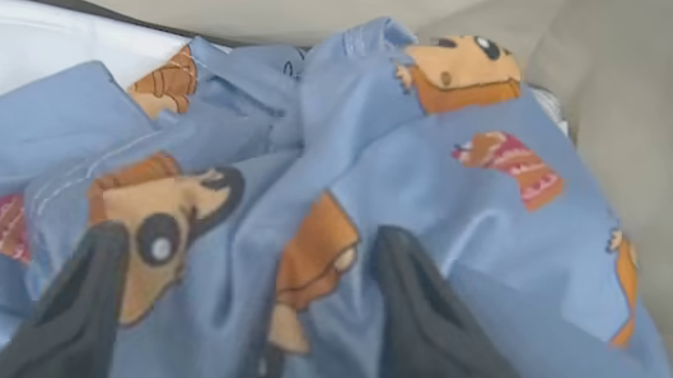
Q: From the camera's point of view, is the spot at column 625, row 52 or the spot at column 17, row 163 farther away?
A: Farther: the spot at column 625, row 52
Q: Please report the distance between the lens and the spot at column 582, row 31.
A: Depth: 20.5 cm.
Q: Which is nearer to us in this shot, the spot at column 19, row 157 or the spot at column 669, row 130?
A: The spot at column 19, row 157 is in front.
Q: Does the spot at column 192, row 12 sit beyond the 50 cm mark from the camera? (yes/no)
A: No.
Q: Work out how far the spot at column 596, row 57 is from the camera's viewpoint.
A: 20.7 cm, roughly.
Q: Report the point-to-point distance between the spot at column 192, row 12 and the spot at column 596, row 57.
A: Just about 13.4 cm.
